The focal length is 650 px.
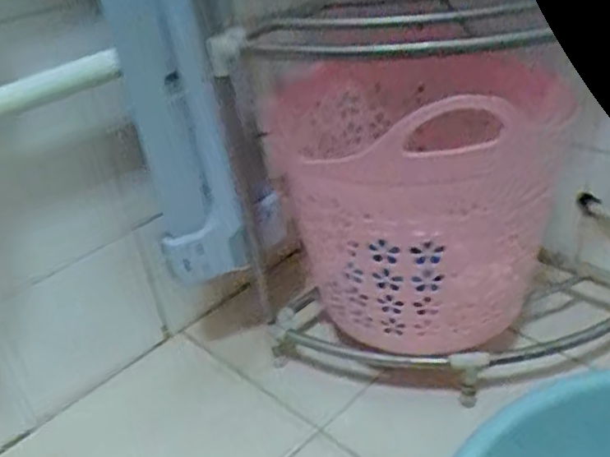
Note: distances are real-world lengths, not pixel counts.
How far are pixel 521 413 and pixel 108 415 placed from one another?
1.834 ft

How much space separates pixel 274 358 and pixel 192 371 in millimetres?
123

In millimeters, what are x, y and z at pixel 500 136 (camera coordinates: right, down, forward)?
(174, -82, 578)

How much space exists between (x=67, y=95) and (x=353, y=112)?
0.361m

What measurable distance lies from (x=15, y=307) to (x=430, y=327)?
496mm

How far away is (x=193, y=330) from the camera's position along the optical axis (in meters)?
1.004

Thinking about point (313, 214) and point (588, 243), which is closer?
point (313, 214)

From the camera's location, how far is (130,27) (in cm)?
64.4

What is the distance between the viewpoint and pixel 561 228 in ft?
3.132

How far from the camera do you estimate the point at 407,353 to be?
77.9 cm

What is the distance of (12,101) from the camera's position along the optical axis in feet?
2.107

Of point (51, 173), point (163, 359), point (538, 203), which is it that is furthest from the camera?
point (163, 359)

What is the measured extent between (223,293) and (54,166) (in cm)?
34.5

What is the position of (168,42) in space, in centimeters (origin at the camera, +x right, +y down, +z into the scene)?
(-14.4, -19.6, 68.5)

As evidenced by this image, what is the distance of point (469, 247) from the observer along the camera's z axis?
659mm

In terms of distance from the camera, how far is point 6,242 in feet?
2.437

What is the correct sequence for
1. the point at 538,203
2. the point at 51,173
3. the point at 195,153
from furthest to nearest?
the point at 195,153
the point at 51,173
the point at 538,203

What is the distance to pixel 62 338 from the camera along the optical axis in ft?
2.811

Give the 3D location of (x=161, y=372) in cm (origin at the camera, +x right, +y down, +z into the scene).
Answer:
(-20.5, 20.6, 92.6)

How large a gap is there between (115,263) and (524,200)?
20.60 inches

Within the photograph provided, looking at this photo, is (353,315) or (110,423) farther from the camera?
(110,423)

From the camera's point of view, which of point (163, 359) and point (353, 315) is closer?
point (353, 315)

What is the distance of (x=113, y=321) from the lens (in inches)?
35.60
